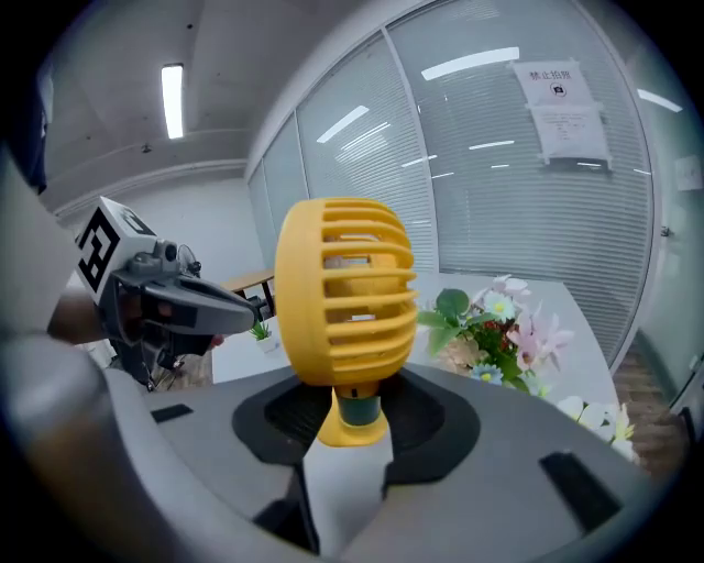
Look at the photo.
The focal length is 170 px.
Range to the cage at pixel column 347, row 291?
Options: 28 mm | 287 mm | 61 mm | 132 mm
61 mm
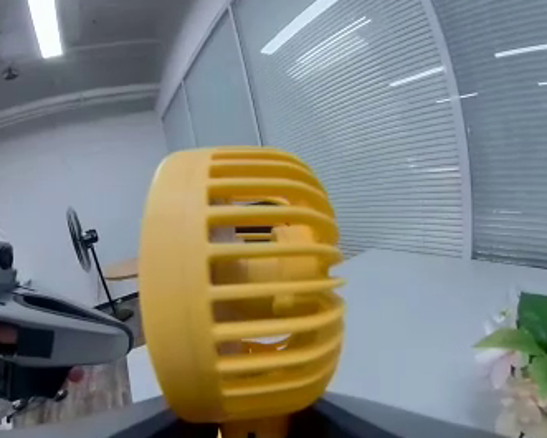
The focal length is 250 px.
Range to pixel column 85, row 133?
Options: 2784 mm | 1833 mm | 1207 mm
2784 mm
